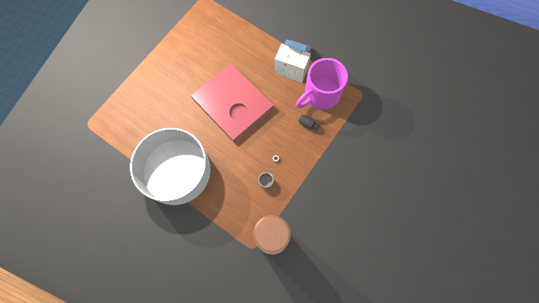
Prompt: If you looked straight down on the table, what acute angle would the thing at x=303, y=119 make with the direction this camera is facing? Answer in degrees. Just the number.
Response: 56

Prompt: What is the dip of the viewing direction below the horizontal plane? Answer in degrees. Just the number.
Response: 73

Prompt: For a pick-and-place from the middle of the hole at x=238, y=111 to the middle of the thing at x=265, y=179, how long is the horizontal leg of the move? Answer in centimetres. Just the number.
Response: 17

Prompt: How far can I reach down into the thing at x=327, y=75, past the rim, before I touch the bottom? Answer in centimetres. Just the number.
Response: 8

